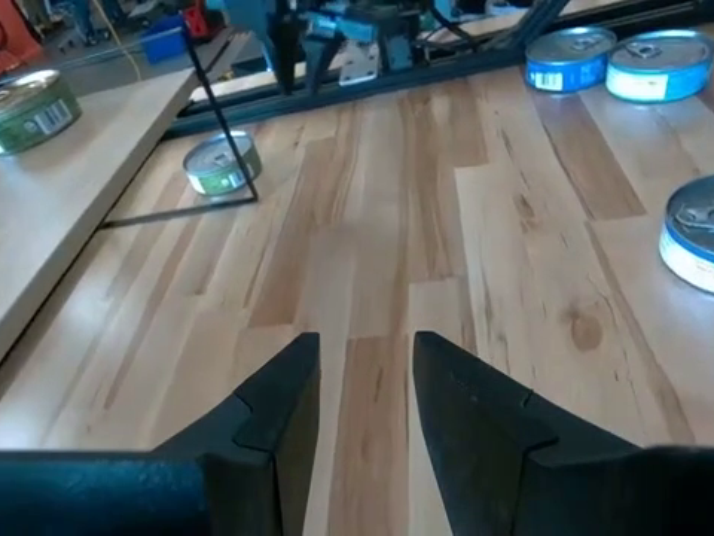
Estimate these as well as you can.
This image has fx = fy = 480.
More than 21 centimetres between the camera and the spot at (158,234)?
Yes
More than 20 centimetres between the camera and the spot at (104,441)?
Yes
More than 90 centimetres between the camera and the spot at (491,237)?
No
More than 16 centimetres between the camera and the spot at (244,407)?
No
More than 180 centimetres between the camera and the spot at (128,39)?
Yes
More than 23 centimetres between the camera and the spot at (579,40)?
Yes
